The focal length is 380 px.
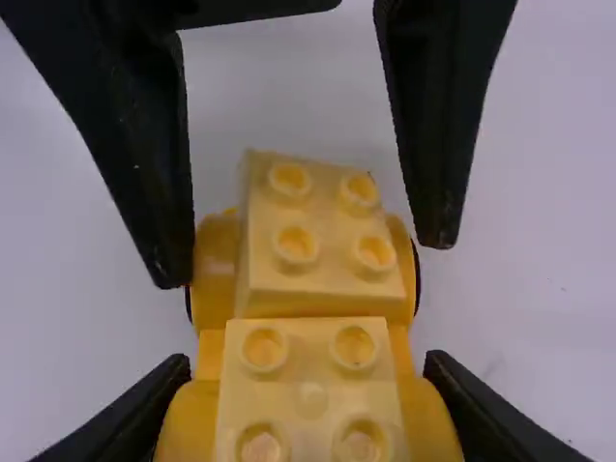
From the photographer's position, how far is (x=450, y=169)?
76 millimetres

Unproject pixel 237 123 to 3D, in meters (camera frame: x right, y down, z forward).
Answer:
(-0.033, -0.051, 0.180)

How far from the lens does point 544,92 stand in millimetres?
202

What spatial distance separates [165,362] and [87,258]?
0.223 feet

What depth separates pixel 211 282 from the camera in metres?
0.089

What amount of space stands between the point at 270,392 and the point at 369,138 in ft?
0.443

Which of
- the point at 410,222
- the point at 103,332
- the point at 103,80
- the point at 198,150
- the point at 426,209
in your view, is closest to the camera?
the point at 103,80

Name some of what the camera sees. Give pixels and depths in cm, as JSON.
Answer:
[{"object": "straighter yellow brick", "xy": [309, 387], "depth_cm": 6.6}, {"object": "skewed brick", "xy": [317, 232], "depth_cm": 7.9}]

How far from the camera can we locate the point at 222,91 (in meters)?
0.196

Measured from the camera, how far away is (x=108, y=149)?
0.225 feet

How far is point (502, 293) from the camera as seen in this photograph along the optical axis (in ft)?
0.413

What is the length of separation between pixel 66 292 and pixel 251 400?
9.2 centimetres

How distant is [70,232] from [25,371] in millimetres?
51

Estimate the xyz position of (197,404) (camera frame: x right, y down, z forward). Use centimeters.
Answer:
(-2.1, 3.3, 7.1)

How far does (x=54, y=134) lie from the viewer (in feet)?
0.563

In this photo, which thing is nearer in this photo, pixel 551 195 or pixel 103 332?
pixel 103 332

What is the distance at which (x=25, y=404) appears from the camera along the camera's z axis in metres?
0.102

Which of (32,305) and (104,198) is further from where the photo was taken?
(104,198)
